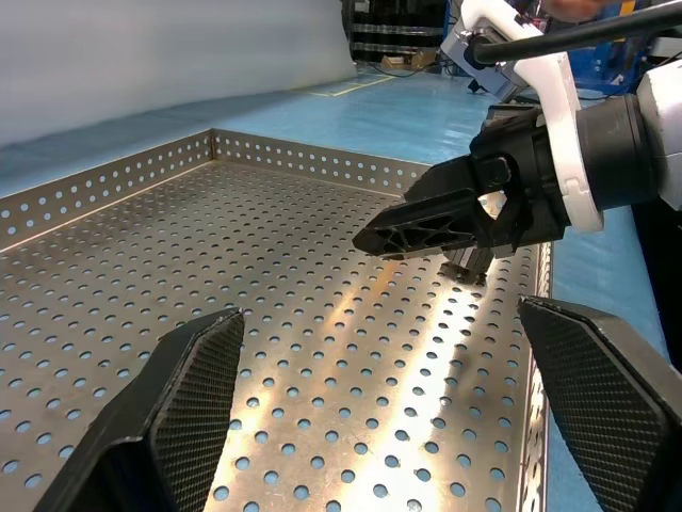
Query: Identify whichever of pixel [457, 483] and pixel [55, 168] lies farther from the camera.
Result: Pixel [55, 168].
Query: What distance is pixel [588, 266] from the camera at, in cm?
Result: 34.7 cm.
Query: Measure the straight-line distance from pixel [457, 483] to pixel [23, 484]. (in cm)
Result: 18.0 cm.
Query: From the camera's point of view, which is nearer: pixel [23, 484] or pixel [217, 168]?
Result: Pixel [23, 484].
Query: Is pixel [580, 171] less than 7 cm from the camera? Return a boolean.
Result: False
Query: Please tell me the depth of pixel [620, 156] as seen from the camera. (in cm)
Result: 16.5 cm.
